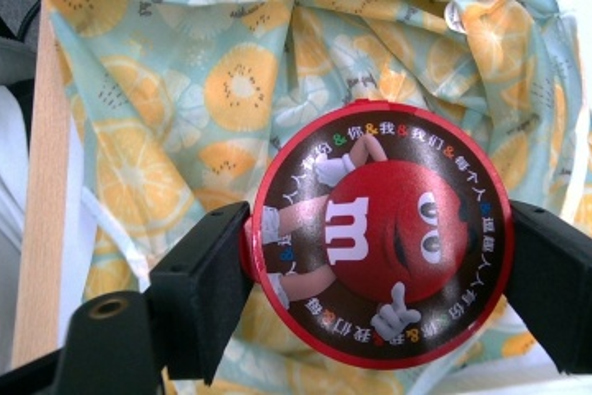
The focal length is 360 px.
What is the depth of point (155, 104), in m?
0.186
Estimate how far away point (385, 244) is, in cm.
8.5
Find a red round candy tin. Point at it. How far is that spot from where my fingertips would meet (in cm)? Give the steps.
Where the fingertips would meet: at (371, 224), depth: about 11.2 cm
Red round candy tin: at (379, 231), depth: about 8.5 cm
Ahead = object depth - fingertip depth = 8.5 - 11.2 = -2.7 cm
Right of the fingertips: about 0.0 cm
Down from the fingertips: about 0.0 cm
Distance = sqrt(ahead^2 + right^2 + down^2) = sqrt((-2.7)^2 + 0.0^2 + 0.0^2) = 2.7 cm
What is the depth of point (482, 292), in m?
0.087
